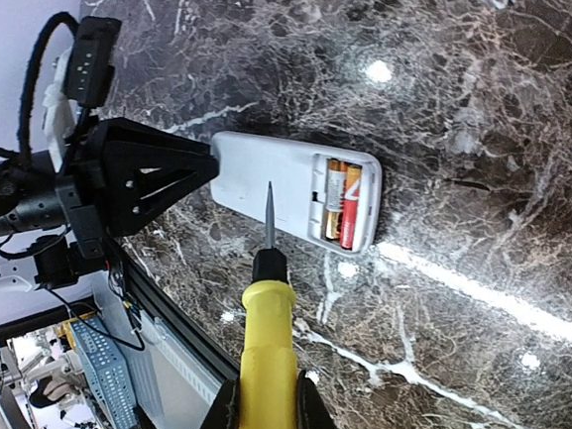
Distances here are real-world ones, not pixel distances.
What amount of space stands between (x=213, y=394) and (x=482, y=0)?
436 millimetres

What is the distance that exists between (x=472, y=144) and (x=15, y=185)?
0.26m

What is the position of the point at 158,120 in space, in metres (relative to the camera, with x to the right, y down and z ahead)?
(-0.130, -0.097, 0.322)

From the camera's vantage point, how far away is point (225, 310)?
0.30 meters

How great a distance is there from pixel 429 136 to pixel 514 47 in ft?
0.19

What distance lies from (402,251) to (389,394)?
100 millimetres

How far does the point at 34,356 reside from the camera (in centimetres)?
99.0

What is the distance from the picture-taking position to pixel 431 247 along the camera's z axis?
0.16 metres

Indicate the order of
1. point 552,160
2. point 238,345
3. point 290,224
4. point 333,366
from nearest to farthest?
1. point 552,160
2. point 290,224
3. point 333,366
4. point 238,345

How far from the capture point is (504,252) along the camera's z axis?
13.3cm

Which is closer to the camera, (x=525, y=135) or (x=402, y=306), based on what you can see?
(x=525, y=135)

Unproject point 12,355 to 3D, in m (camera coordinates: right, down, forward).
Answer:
(-0.767, 0.397, 0.681)

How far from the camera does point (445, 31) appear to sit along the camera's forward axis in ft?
0.42

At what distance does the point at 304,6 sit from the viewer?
176mm

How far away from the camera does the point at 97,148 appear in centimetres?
18.5

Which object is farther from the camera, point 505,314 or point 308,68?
point 308,68

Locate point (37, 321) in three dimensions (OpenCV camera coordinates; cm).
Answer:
(-60.6, 26.1, 64.6)

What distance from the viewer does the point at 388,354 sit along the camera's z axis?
0.19 meters

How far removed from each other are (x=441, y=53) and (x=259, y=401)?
15.4cm

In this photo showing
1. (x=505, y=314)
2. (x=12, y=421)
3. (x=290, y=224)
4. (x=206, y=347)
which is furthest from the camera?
(x=12, y=421)

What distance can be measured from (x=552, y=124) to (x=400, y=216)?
88mm

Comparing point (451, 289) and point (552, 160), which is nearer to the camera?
point (552, 160)

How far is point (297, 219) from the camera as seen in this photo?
0.19 metres
